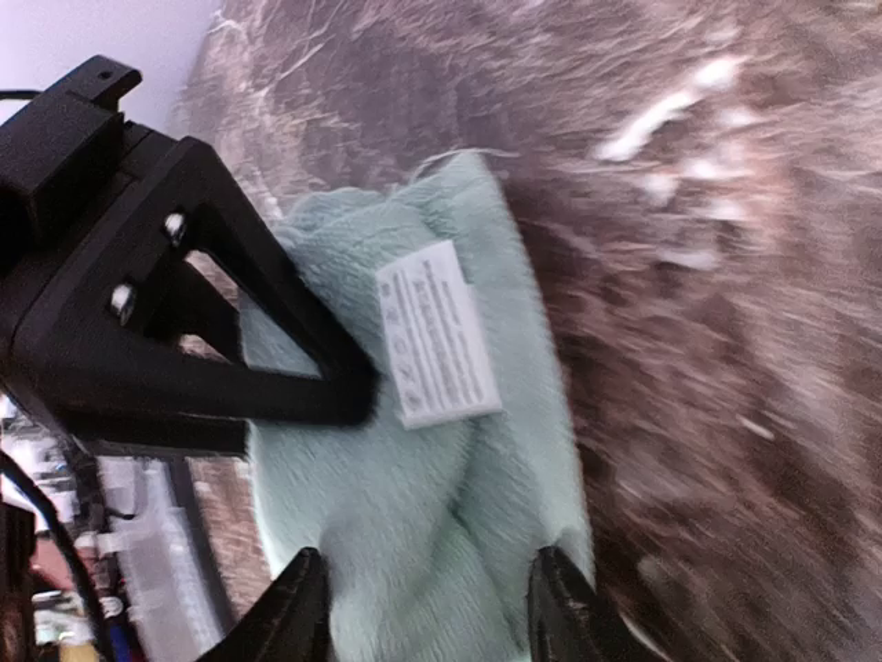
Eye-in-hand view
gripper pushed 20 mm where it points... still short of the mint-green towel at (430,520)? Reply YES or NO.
NO

